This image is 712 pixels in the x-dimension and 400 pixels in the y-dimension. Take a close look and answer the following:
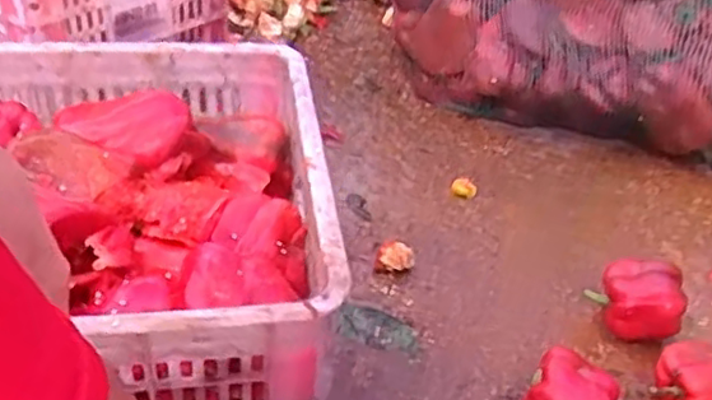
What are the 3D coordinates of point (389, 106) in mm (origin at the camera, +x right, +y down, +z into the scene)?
(52, -149, 1277)

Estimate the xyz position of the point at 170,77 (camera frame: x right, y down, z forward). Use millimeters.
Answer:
(-182, -120, 763)

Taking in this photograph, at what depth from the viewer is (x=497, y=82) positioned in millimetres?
1171

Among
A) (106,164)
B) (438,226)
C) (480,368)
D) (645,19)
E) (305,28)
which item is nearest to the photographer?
(106,164)

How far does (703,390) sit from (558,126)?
1.699 ft

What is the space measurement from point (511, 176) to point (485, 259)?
0.191 metres

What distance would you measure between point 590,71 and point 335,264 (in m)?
0.750

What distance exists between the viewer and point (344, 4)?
1571mm

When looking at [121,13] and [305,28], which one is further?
[305,28]

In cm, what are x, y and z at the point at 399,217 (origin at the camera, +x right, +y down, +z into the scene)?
(5.7, 2.4, 105.0)

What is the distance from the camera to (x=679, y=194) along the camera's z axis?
3.794 ft

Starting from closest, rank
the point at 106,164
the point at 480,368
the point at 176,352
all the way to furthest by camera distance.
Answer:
the point at 176,352 < the point at 106,164 < the point at 480,368

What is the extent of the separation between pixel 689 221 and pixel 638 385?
33.5 cm

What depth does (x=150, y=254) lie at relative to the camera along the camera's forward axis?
0.623 m

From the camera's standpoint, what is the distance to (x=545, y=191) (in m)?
1.145

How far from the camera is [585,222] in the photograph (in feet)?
3.559

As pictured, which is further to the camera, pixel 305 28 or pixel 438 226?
pixel 305 28

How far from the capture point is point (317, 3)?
4.803 ft

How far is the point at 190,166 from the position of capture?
0.721 m

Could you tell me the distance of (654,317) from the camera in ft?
2.878

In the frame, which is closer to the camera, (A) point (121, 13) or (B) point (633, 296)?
(B) point (633, 296)

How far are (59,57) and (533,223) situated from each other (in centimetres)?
65.3

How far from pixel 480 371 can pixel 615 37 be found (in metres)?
0.563
